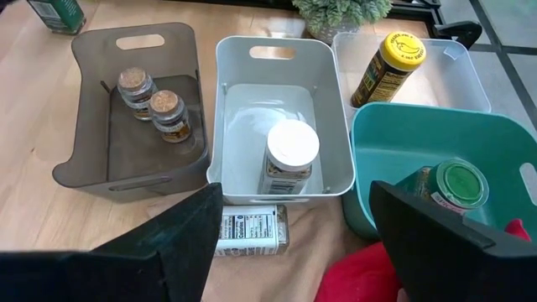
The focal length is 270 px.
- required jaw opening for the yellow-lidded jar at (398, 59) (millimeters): 46
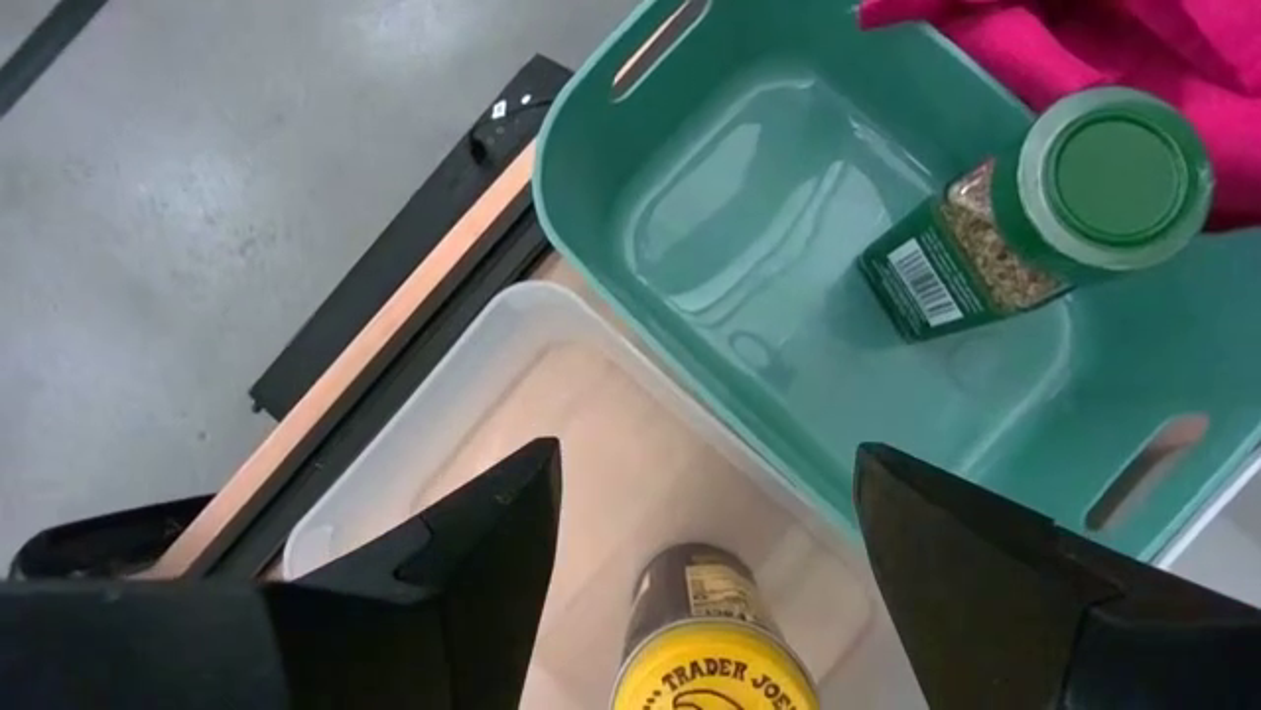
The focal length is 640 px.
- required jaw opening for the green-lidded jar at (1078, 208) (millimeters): 37
